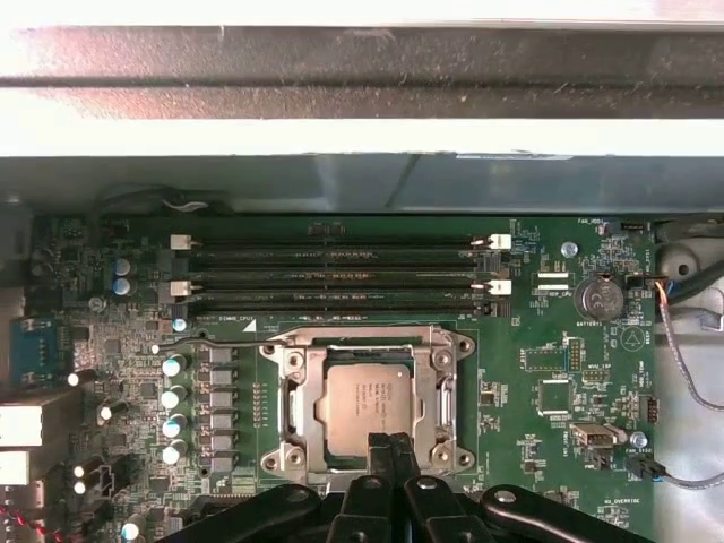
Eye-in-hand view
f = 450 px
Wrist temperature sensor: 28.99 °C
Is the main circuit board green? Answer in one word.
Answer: Yes
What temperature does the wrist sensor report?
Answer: The wrist sensor reports 28.99 °C.
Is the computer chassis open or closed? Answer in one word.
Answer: Open
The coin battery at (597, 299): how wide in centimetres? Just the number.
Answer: 2.3
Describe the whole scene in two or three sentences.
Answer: A green computer motherboard sits inside a metal chassis, with a processor in a metal socket frame and a row of long memory slots above it. A round coin battery, connectors and cables are on the right side, and capacitors line the left. A black gripper reaches in from the bottom of the view.
